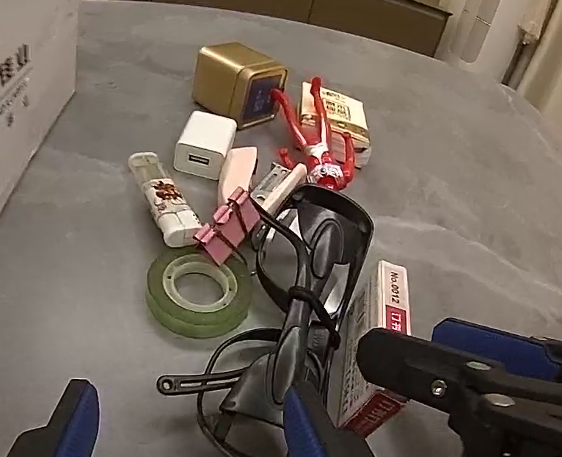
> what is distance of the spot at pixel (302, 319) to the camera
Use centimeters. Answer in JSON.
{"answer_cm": 16.8}
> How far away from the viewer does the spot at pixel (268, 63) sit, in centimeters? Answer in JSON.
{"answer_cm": 31.7}
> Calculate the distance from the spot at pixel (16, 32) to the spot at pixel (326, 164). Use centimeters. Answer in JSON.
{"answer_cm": 18.9}
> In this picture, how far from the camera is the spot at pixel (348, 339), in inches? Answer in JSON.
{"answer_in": 7.7}
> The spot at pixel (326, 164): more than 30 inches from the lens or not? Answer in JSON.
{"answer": false}
